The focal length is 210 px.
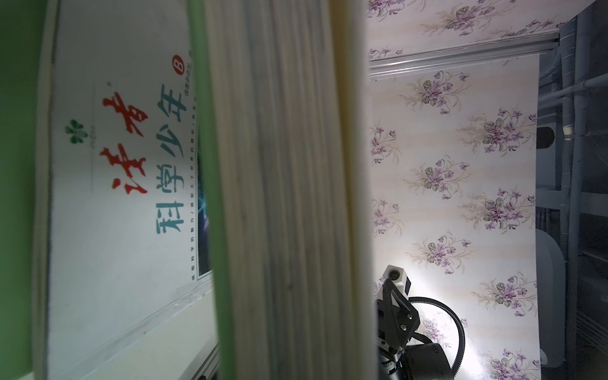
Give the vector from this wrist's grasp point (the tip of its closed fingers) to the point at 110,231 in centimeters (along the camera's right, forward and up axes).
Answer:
(-9.0, 0.6, 3.1)

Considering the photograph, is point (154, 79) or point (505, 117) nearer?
point (154, 79)

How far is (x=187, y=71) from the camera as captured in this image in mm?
153

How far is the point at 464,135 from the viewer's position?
620 millimetres

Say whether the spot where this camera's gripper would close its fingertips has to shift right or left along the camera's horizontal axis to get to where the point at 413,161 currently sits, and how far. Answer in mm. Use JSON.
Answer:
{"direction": "right", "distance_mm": 344}

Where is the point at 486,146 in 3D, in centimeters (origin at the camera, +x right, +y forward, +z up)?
(53.4, 61.3, 11.1)

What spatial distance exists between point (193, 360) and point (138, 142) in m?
0.10

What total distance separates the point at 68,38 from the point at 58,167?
0.166 ft

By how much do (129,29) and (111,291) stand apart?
12.4 centimetres

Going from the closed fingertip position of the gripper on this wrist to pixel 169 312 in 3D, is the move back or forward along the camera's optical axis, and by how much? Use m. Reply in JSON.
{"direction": "forward", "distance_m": 0.036}

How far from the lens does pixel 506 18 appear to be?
48.2cm

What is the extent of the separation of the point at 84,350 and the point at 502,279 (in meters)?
0.90

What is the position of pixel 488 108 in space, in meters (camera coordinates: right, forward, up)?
(0.531, 0.602, 0.209)

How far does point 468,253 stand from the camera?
64.6cm

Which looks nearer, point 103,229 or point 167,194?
point 103,229

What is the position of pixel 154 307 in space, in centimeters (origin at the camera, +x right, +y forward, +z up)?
(-8.3, 12.2, -6.4)

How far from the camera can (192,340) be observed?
0.07 metres

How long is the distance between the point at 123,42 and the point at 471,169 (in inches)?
30.97

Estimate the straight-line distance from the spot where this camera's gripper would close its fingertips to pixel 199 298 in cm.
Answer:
10.2

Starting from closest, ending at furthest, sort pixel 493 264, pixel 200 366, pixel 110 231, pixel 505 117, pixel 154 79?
pixel 200 366
pixel 110 231
pixel 154 79
pixel 505 117
pixel 493 264

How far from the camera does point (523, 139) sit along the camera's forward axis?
1.950 ft

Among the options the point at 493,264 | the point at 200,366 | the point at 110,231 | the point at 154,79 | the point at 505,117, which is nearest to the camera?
the point at 200,366

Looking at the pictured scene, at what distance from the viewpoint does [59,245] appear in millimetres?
83

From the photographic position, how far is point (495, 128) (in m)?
0.60

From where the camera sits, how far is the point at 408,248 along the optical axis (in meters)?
0.68

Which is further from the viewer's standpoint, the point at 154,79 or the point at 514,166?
the point at 514,166

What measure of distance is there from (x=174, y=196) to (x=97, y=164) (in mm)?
48
